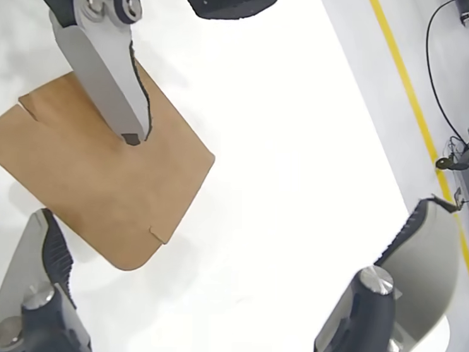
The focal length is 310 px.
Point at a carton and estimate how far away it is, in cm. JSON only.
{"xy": [79, 184], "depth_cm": 12.7}
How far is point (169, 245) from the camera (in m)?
0.264
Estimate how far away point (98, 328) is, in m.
0.234
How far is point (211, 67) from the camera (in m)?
0.291
